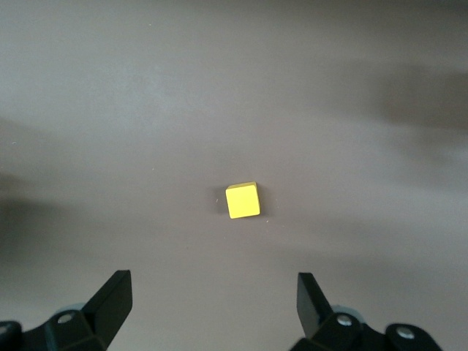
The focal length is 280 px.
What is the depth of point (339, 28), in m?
0.464
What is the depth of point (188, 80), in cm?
49.5
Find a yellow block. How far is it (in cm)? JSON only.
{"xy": [241, 195], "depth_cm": 46.5}
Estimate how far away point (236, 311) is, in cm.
53.2
